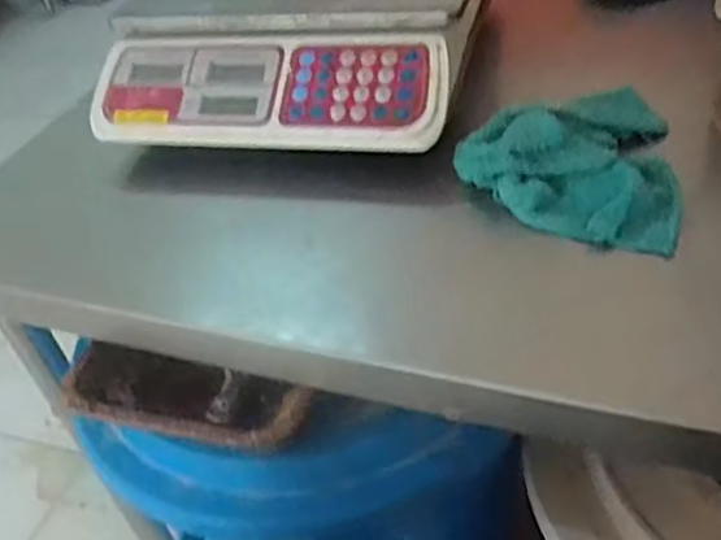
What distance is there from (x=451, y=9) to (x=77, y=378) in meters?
0.42

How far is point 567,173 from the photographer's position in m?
0.55

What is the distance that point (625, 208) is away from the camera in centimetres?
51.3

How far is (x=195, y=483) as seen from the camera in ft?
1.91

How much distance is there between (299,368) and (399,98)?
0.765ft

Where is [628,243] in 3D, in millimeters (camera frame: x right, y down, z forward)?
(181, -18, 507)

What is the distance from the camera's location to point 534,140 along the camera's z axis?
55.0cm

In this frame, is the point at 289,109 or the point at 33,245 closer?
the point at 289,109

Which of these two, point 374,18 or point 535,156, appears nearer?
point 535,156

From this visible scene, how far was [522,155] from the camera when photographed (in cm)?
54.8

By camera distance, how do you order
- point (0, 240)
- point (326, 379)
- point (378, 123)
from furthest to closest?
1. point (0, 240)
2. point (378, 123)
3. point (326, 379)

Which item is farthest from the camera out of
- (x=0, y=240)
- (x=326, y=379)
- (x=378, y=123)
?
(x=0, y=240)

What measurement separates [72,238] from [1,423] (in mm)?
1002

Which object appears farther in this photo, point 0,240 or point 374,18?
point 0,240

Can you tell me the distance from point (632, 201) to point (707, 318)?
26.6cm

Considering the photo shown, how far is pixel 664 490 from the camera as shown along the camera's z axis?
0.60 m

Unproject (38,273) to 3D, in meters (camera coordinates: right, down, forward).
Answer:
(-0.298, 0.003, 0.693)

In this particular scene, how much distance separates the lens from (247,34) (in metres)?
0.65

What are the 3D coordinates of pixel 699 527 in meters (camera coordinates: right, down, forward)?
(0.260, 0.198, 0.575)

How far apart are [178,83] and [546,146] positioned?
323mm

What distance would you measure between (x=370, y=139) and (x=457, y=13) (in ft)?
0.41

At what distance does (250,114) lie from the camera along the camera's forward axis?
63.3cm

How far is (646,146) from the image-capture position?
23.33 inches
